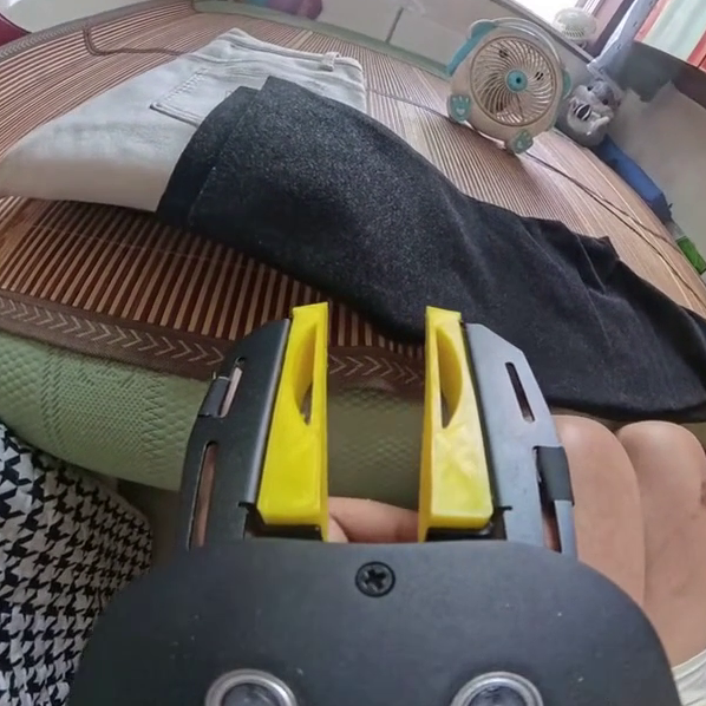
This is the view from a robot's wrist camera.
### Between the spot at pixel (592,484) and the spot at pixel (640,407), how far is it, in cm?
29.8 cm

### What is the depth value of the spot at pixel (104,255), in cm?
26.4 cm

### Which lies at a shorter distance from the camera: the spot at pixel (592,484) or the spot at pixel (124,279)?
The spot at pixel (592,484)

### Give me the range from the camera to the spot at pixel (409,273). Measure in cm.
29.7 cm

